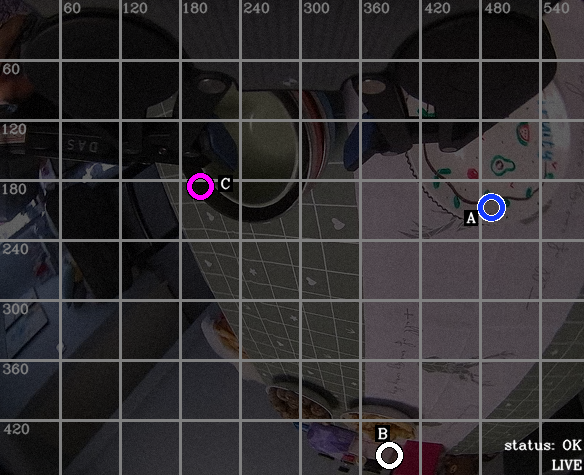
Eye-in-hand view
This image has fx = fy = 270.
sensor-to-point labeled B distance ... 644 mm
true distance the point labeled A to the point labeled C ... 251 mm
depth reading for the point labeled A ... 186 mm
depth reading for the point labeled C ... 218 mm
